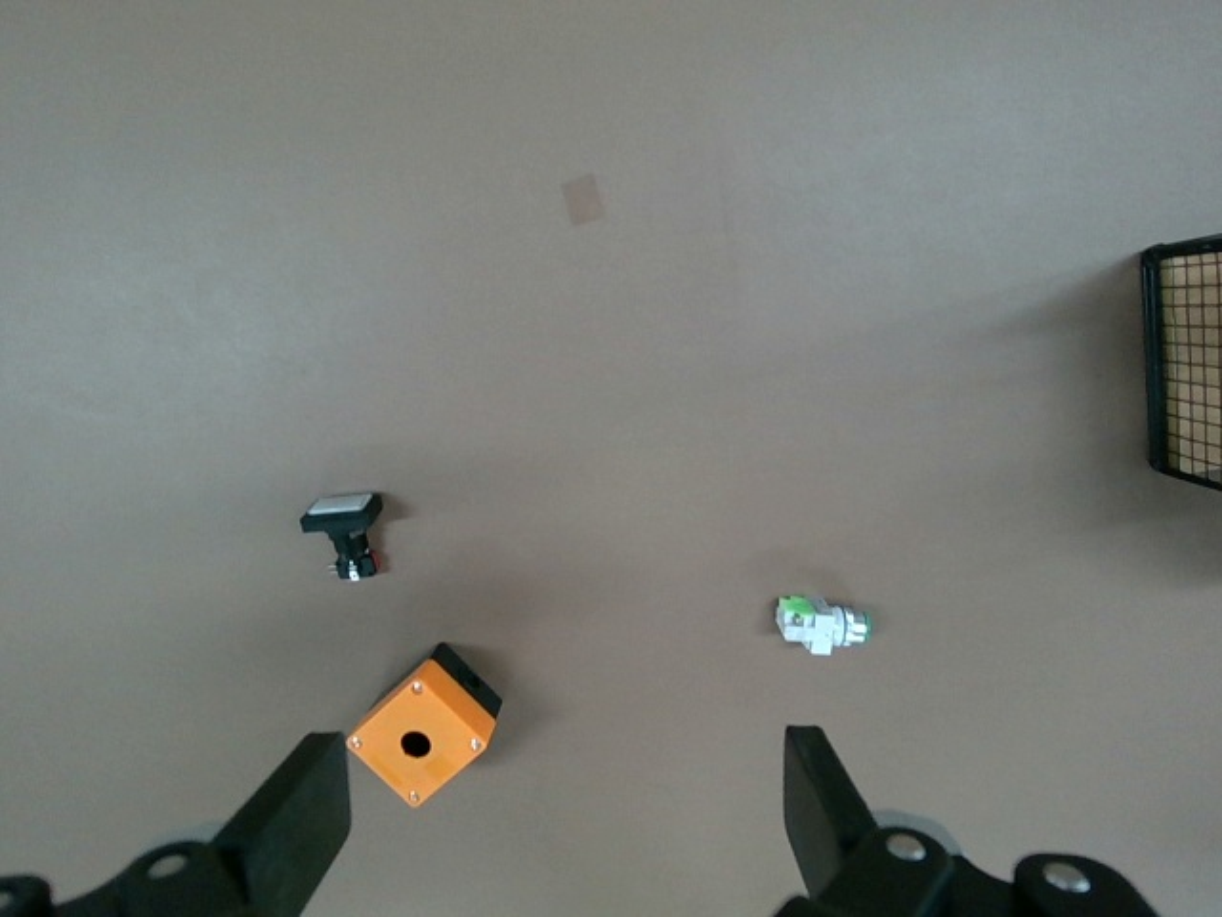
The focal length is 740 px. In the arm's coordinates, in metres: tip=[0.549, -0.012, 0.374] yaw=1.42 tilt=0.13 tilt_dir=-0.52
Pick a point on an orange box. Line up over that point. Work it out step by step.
Orange box: pixel (430, 726)
Going straight down, the gripper lands at: (627, 442)
Error right in the image ≈ -0.139 m
Error up in the image ≈ -0.189 m
Image right, in the arm's axes = (cos(yaw), sin(yaw)) = (cos(1.42), sin(1.42)) = (0.150, 0.989)
Image up, in the arm's axes = (-sin(yaw), cos(yaw)) = (-0.989, 0.150)
Move = error right * image right + error up * image up = -0.139 * (0.150, 0.989) + (-0.189) * (-0.989, 0.150) = (0.166, -0.166) m
New position = tip + move = (0.549, -0.012) + (0.166, -0.166) = (0.715, -0.178) m
Distance to move = sqrt(0.166^2 + (-0.166)^2) = 0.235 m
Already lined up (within 0.02 m)? 0.235 >= 0.02, so no
